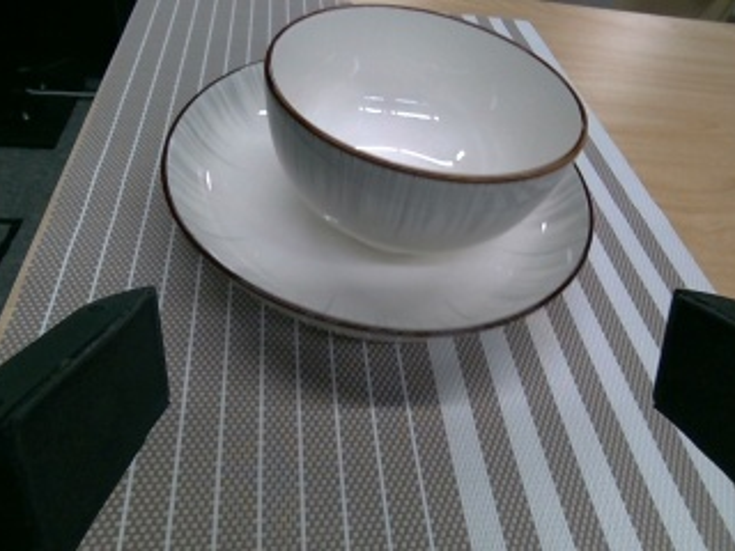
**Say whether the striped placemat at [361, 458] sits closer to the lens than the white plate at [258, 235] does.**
yes

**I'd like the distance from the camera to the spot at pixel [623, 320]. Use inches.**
8.7

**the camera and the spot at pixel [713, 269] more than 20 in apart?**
no

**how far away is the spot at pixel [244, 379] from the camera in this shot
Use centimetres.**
17.6

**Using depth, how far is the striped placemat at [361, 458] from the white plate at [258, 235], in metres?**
0.101

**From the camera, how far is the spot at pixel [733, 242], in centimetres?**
27.1

